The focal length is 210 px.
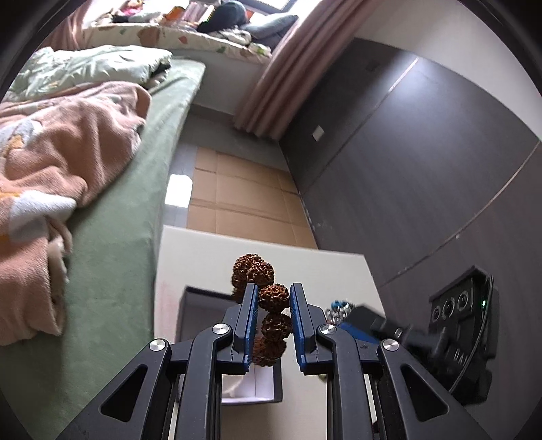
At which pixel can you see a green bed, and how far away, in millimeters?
(112, 270), 198 millimeters

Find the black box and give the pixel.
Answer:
(192,304)

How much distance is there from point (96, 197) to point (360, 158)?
3.445ft

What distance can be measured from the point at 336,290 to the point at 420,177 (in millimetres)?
630

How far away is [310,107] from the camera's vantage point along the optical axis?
135.1 cm

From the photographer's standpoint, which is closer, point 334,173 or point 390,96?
point 390,96

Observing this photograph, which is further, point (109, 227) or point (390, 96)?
point (390, 96)

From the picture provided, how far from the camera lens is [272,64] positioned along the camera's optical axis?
1.018 metres

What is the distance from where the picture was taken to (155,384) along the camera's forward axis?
0.046 meters

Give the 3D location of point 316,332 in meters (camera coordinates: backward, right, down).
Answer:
(-0.079, 0.019, 0.041)

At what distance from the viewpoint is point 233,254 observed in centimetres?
31.0

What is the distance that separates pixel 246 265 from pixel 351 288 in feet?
1.055

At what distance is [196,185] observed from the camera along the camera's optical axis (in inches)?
38.24

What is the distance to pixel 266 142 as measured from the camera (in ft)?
5.284

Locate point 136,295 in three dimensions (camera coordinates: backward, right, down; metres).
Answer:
(-0.203, -0.164, 0.073)

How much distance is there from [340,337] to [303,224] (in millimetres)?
1126

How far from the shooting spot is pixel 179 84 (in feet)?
1.984

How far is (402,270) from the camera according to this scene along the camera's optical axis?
682 mm

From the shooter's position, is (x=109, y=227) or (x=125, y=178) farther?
(x=125, y=178)
